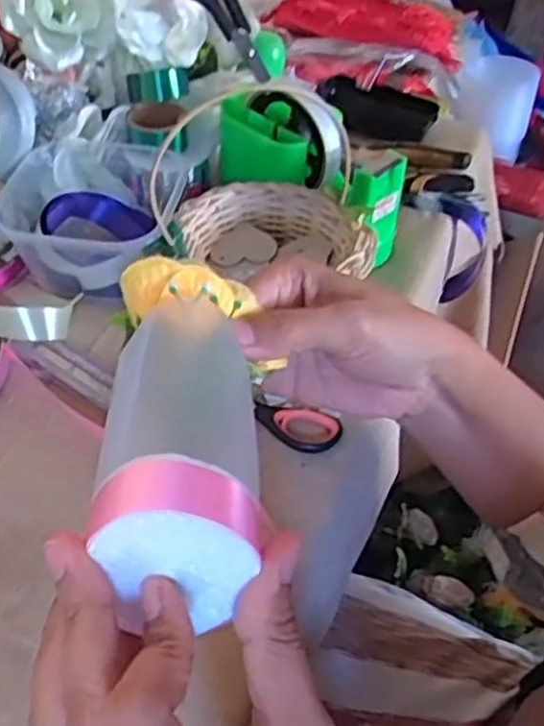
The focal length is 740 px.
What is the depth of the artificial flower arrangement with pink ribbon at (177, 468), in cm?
26.0
